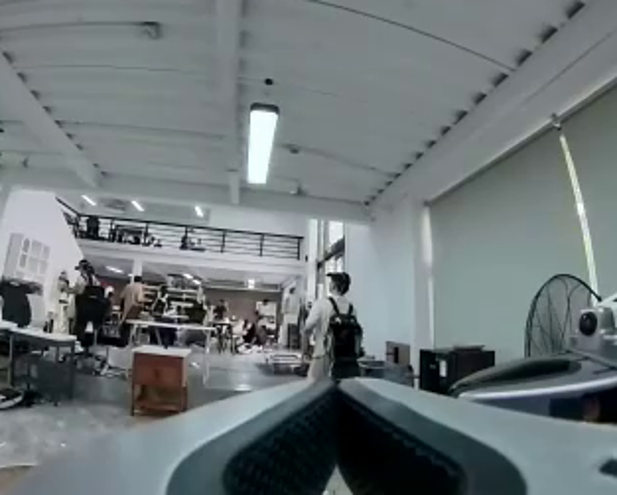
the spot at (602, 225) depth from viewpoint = 1.277 meters.
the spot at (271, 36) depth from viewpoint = 1.580 meters.
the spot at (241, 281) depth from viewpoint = 5.471 meters.
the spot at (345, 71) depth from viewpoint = 1.840 meters.
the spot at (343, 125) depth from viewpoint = 2.444 meters.
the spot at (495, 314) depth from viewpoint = 2.103 meters.
